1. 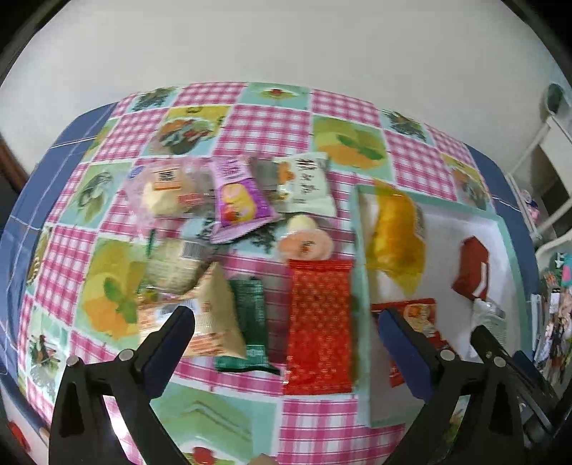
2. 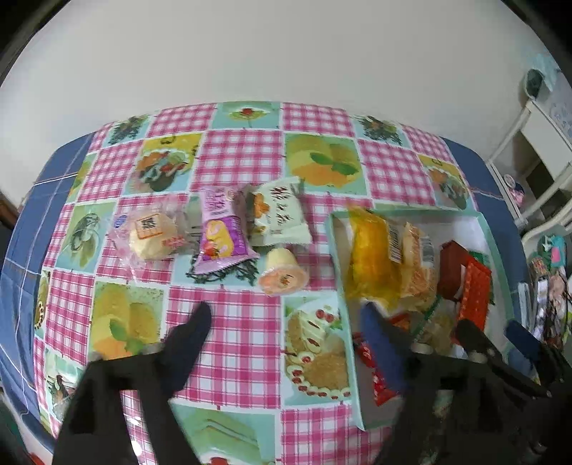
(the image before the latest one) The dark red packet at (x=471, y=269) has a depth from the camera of 18.9 cm.
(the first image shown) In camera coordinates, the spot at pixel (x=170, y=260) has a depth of 17.8 cm.
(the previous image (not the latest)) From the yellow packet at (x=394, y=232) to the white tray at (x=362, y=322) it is 8.5 cm.
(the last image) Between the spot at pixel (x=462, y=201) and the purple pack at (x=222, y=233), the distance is 40.3 cm.
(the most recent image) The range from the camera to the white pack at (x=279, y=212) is 24.4 cm.
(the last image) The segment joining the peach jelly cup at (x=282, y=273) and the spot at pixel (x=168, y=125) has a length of 34.0 cm.
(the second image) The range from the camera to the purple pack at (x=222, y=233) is 21.1 cm.
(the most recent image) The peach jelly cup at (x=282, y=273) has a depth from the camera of 20.0 cm.
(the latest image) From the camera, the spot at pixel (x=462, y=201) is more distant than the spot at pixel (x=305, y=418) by 13.1 cm.
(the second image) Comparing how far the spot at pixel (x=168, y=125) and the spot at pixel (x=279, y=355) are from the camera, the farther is the spot at pixel (x=168, y=125).
